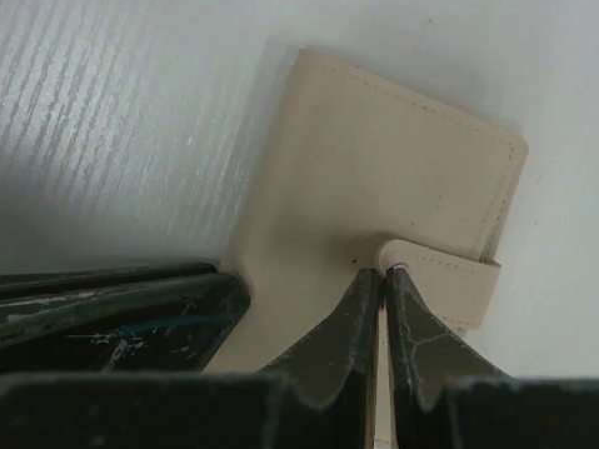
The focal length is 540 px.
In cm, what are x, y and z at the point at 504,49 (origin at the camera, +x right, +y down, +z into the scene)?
(6.5, -5.6, 16.4)

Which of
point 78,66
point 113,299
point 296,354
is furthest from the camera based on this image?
point 78,66

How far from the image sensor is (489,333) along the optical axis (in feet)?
0.595

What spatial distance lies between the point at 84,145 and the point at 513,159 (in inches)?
4.79

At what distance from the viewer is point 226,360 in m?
0.161

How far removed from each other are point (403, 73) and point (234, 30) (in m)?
0.050

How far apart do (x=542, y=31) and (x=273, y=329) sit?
12.6 centimetres

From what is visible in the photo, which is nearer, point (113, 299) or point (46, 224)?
point (113, 299)

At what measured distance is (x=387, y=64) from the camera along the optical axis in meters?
0.159

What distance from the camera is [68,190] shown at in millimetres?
153

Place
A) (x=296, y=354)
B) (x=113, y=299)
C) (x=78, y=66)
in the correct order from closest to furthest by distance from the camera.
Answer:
(x=296, y=354) < (x=113, y=299) < (x=78, y=66)

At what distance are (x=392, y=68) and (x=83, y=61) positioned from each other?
84 millimetres

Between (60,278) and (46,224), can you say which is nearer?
(60,278)

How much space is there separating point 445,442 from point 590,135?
175mm

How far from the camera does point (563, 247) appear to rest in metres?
0.180

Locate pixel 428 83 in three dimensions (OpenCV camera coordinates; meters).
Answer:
(0.040, -0.044, 0.162)

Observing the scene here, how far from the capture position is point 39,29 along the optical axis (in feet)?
0.476

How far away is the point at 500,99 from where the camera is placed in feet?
0.546

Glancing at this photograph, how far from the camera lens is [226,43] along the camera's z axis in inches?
5.98

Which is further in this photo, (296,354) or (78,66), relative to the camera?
(78,66)

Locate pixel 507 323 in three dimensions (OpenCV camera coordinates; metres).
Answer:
(0.073, 0.035, 0.182)

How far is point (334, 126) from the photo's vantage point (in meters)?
0.150
